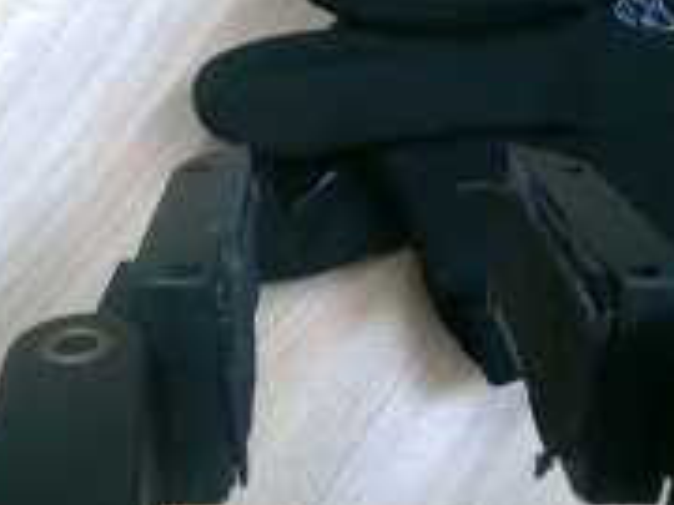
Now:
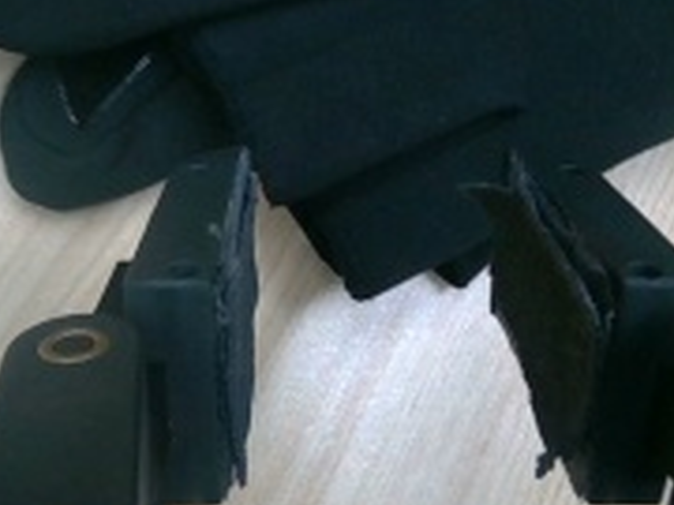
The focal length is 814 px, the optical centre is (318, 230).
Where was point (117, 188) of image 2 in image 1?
[300, 270]
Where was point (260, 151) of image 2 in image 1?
[422, 252]
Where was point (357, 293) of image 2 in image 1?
[488, 382]
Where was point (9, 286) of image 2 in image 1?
hidden
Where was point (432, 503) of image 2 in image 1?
out of view
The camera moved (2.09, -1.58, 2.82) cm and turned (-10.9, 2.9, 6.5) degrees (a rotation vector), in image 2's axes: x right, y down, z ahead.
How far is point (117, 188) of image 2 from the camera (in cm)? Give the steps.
Match in image 1: (300, 270)
Lens distortion: small
Corrected for the turn = (300, 270) rotated by (10.9, -2.9, -6.5) degrees = (254, 119)
Shift in x = 254 - 117 = 137 px
Pixels from centre = 254 - 318 = -64 px
Depth = (focal length · move right - pixels from centre · move ahead) / shift = (814 · 2.09 - (-64) · 2.82) / 137 = (1701.26 - (-180.48)) / 137 = 1881.74 / 137 = 13.7 cm
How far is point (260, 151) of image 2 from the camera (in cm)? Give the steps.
Match in image 1: (422, 252)
Lens distortion: small
Corrected for the turn = (422, 252) rotated by (10.9, -2.9, -6.5) degrees = (374, 87)
Shift in x = 374 - 260 = 114 px
Pixels from centre = 374 - 318 = 56 px
Depth = (focal length · move right - pixels from centre · move ahead) / shift = (814 · 2.09 - 56 · 2.82) / 114 = (1701.26 - 157.92) / 114 = 1543.34 / 114 = 13.5 cm
